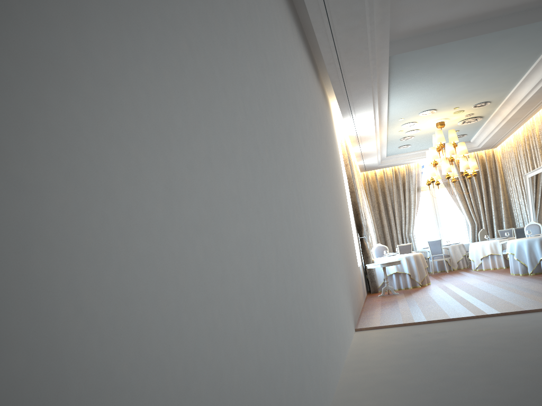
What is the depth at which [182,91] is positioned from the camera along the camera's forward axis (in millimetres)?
1756

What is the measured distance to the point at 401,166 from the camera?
59.4 feet

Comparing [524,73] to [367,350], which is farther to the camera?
[524,73]

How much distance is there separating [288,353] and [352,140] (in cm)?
1056

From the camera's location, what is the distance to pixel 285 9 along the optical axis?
5.26m

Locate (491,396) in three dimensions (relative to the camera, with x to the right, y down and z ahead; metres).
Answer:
(1.62, 1.42, 3.43)

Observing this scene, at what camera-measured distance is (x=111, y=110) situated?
1230 millimetres

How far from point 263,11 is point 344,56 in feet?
11.6

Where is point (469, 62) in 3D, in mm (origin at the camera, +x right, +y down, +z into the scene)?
(3729, -2653, 8829)

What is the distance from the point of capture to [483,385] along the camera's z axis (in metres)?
3.71

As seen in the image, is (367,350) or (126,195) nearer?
(126,195)

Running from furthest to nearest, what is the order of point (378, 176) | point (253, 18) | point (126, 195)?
point (378, 176) → point (253, 18) → point (126, 195)

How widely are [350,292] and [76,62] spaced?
658 cm

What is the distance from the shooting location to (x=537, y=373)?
12.5ft

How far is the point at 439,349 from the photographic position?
16.8ft

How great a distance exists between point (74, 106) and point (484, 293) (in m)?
9.19

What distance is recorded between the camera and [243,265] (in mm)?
2122

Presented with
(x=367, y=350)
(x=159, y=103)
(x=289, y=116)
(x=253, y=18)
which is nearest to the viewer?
(x=159, y=103)

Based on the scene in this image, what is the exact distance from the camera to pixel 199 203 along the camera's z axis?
172 cm

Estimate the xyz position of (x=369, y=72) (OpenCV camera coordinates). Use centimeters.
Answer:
(165, -220, 789)

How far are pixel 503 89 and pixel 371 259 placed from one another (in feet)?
16.8

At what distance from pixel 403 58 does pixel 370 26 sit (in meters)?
2.07
